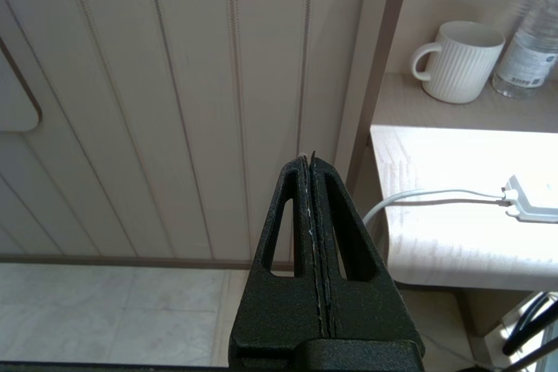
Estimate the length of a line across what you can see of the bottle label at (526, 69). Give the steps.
Physical span: about 5.7 cm
Endpoints: (522, 86), (532, 50)
Span in pixels = sqrt((532 - 522)^2 + (86 - 50)^2) = 37 px
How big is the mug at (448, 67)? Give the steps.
Physical span: about 13.3 cm
Endpoints: (434, 97), (472, 22)
Span in pixels = sqrt((472 - 434)^2 + (97 - 22)^2) = 84 px
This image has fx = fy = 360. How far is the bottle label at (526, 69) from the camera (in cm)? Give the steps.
Distance = focal length * physical span / span in pixels = 360 * 5.7 / 37 = 55.5 cm
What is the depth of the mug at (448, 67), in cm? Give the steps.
Distance = focal length * physical span / span in pixels = 360 * 13.3 / 84 = 57.0 cm
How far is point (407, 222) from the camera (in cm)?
43.0
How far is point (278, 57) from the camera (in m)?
0.695
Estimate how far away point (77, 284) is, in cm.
122.7
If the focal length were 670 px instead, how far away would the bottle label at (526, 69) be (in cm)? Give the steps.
Distance = focal length * physical span / span in pixels = 670 * 5.7 / 37 = 103.2 cm
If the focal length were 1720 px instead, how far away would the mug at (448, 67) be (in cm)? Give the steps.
Distance = focal length * physical span / span in pixels = 1720 * 13.3 / 84 = 272.3 cm
